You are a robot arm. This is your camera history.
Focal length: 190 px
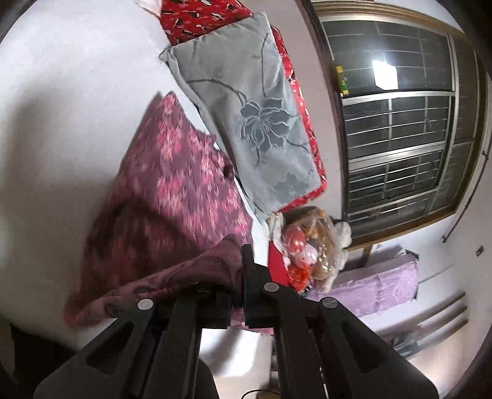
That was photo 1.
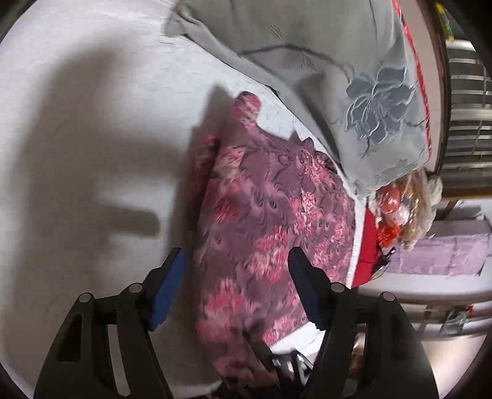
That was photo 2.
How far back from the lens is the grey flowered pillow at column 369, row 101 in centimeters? 21
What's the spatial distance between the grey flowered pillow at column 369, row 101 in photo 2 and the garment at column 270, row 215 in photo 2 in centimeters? 24
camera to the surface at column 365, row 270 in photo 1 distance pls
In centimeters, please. 188
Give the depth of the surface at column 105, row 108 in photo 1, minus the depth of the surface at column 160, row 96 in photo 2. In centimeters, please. 6
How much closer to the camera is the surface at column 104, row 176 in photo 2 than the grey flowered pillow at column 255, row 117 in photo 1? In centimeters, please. 35
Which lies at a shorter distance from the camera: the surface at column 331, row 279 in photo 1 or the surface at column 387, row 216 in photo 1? surface at column 331, row 279 in photo 1
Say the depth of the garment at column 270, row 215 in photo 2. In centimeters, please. 18
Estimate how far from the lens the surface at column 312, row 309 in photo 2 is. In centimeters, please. 7
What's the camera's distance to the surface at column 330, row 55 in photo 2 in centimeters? 15
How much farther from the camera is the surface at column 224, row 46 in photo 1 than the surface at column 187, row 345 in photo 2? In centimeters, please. 18
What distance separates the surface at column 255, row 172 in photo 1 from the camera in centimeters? 56
